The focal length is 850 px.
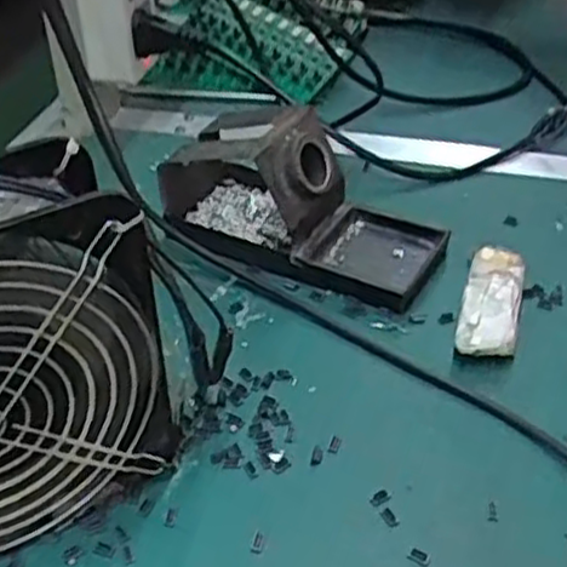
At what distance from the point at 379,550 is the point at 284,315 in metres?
0.15

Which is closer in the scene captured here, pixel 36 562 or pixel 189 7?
pixel 36 562

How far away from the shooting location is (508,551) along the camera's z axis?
0.35m

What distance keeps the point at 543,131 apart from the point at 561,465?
1.043 feet

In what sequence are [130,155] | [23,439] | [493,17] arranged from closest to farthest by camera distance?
[23,439]
[130,155]
[493,17]

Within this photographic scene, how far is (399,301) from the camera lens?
46.8 cm

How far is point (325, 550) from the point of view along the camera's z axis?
1.153 ft

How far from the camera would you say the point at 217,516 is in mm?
364

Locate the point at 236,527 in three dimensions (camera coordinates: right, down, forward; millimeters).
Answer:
(-20, 105, 361)

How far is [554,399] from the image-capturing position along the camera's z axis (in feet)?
1.37

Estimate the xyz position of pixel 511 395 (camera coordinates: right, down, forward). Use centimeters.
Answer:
(11.2, 5.5, 41.9)

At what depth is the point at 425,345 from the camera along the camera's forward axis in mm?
447

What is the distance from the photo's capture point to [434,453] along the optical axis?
1.268 feet

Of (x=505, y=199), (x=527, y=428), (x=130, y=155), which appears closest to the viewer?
(x=527, y=428)

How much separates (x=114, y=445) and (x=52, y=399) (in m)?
0.04

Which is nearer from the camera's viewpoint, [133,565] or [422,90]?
[133,565]

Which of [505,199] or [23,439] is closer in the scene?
[23,439]

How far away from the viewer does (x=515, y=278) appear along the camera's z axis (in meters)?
0.47

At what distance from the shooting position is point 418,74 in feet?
2.36

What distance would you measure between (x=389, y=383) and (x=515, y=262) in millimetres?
113

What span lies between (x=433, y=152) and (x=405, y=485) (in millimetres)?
296

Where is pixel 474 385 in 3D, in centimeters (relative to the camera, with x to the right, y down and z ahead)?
(9.5, 5.1, 42.5)
